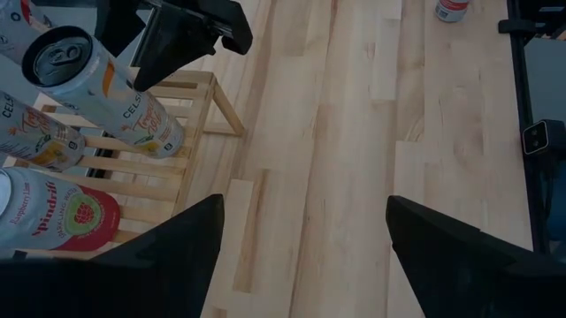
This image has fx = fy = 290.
[INFO] forward fingertip travel left to the white canned beverage at pixel column 40, row 140: 7.7 inches
[INFO] the can at pixel column 69, row 66 approach depth from the gripper tips: 4.8 inches
[INFO] end effector lateral offset to the white canned beverage at pixel column 40, row 140: 10.8 inches to the left
[INFO] pre-approach gripper alignment for the can at pixel column 69, row 66: 6.7 inches to the left, 2.0 inches up
